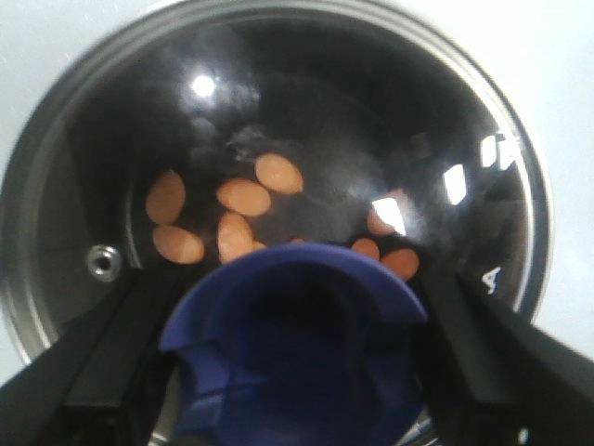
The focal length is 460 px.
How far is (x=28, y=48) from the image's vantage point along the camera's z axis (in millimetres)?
198

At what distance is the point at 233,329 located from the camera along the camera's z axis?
0.310 feet

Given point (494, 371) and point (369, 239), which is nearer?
point (494, 371)

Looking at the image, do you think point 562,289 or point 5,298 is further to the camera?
point 562,289

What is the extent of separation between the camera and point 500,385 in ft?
0.25

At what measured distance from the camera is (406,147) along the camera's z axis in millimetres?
209

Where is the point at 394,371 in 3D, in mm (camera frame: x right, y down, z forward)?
(20, 34, 93)

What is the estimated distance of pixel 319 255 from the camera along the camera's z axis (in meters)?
0.09

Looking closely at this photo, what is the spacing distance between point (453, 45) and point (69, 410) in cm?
13.3

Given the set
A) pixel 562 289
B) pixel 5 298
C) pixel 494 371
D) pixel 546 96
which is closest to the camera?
pixel 494 371

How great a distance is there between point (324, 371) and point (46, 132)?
0.10 meters

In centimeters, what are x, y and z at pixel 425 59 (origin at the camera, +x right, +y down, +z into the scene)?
(3.9, -4.4, 13.9)

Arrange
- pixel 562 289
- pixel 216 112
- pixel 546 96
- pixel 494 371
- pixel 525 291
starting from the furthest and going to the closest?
pixel 562 289 → pixel 546 96 → pixel 216 112 → pixel 525 291 → pixel 494 371

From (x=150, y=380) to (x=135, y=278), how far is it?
0.080 feet

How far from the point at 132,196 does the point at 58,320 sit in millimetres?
74

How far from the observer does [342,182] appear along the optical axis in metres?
0.22

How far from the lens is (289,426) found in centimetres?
9.1

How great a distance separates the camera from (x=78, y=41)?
0.20 m

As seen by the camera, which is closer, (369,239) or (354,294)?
(354,294)

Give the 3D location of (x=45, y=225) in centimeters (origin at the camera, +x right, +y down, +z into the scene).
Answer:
(-8.0, 0.7, 14.6)

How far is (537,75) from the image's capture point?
0.771ft

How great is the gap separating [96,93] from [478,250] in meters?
0.15

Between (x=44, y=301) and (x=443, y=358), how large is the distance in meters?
0.12
